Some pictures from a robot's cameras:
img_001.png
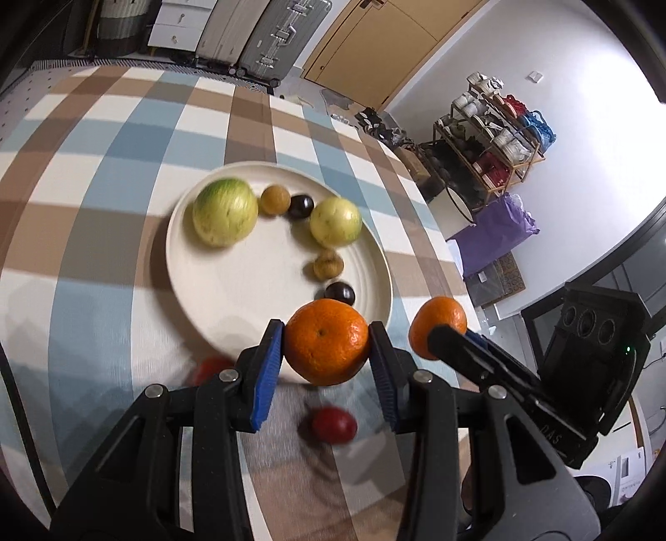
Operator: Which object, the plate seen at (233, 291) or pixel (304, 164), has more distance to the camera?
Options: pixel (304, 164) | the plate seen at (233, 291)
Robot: pixel (304, 164)
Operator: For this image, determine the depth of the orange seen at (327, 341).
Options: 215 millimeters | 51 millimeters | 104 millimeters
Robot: 104 millimeters
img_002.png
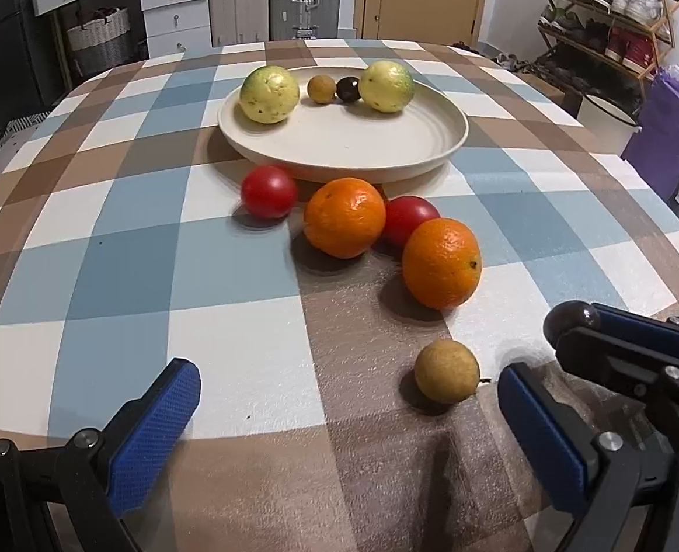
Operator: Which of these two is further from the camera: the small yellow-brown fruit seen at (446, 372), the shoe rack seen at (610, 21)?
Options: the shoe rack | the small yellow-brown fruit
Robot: the shoe rack
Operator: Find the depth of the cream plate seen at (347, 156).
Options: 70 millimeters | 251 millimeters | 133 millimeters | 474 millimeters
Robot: 251 millimeters
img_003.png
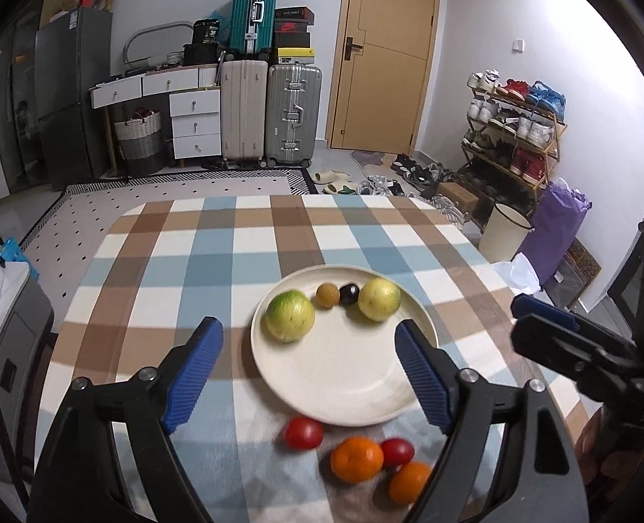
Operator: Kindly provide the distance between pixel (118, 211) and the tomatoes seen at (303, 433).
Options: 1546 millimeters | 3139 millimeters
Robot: 1546 millimeters
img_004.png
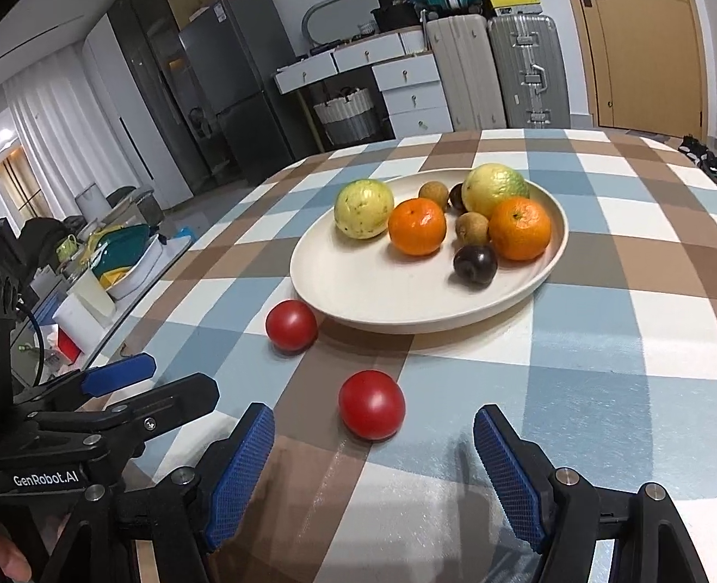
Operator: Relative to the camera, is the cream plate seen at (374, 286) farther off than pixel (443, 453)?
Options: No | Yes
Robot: Yes
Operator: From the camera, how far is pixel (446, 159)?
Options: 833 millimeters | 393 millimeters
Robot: 393 millimeters
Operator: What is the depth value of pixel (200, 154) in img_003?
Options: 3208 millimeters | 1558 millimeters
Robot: 1558 millimeters
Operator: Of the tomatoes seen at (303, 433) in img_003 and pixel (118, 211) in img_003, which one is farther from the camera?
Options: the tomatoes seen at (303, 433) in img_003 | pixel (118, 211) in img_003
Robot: pixel (118, 211) in img_003
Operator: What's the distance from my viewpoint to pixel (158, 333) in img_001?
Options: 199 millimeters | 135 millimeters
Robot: 135 millimeters
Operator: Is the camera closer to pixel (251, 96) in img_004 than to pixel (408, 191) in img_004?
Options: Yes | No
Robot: No
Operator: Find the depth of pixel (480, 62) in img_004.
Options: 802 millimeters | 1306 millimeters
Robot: 1306 millimeters
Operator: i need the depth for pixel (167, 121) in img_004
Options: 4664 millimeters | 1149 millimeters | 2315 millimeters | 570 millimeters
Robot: 2315 millimeters
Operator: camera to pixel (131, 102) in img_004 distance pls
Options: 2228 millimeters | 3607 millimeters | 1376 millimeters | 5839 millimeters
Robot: 2228 millimeters
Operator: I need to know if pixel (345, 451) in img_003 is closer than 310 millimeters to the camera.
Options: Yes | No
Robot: Yes
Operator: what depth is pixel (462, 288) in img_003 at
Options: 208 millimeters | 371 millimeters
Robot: 371 millimeters
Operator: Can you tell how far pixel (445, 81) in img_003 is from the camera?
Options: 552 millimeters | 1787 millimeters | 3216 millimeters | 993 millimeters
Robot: 1787 millimeters
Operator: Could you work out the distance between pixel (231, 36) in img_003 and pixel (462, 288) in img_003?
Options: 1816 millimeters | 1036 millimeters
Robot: 1816 millimeters
